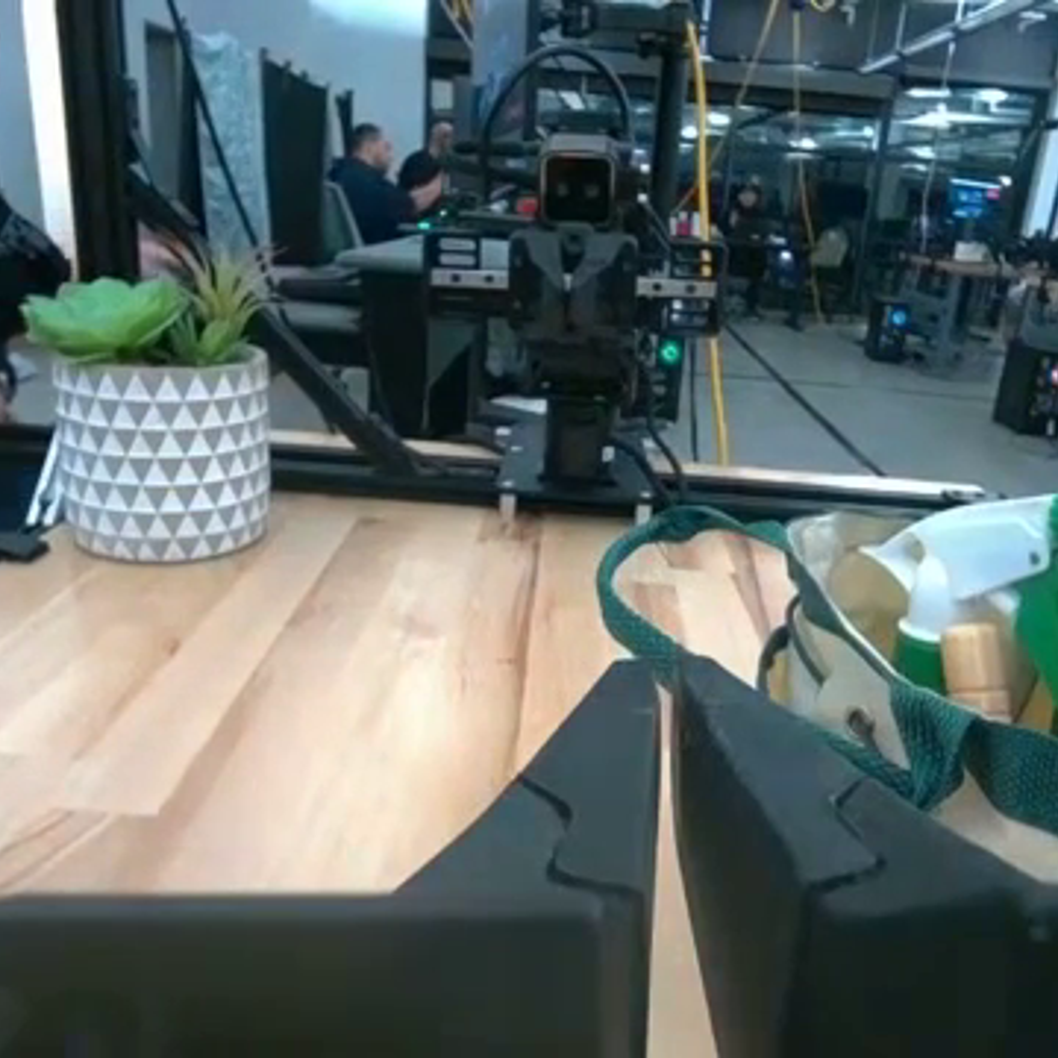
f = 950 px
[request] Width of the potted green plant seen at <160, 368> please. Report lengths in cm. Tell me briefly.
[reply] Around 12.8 centimeters, I'd say.
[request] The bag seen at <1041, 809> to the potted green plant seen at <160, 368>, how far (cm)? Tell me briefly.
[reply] Approximately 52.8 centimeters.
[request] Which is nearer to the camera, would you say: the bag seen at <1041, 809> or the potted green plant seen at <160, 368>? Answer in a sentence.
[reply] That's the bag.
